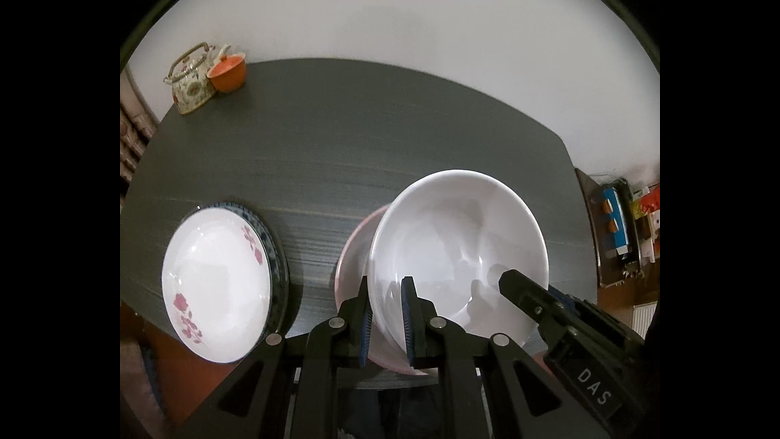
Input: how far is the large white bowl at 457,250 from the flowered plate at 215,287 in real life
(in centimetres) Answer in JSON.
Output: {"estimate_cm": 24.8}
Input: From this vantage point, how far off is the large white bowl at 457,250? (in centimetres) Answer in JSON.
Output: {"estimate_cm": 14.0}
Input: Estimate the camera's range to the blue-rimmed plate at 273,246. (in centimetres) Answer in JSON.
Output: {"estimate_cm": 17.7}
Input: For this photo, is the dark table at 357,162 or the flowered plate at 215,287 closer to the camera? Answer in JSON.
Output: {"estimate": "flowered plate"}
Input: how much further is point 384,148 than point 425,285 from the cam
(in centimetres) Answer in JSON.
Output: {"estimate_cm": 13.5}
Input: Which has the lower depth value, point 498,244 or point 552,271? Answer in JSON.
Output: {"estimate": "point 498,244"}
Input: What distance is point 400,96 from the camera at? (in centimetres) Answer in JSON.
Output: {"estimate_cm": 32.0}
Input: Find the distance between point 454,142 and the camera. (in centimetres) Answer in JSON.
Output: {"estimate_cm": 30.6}
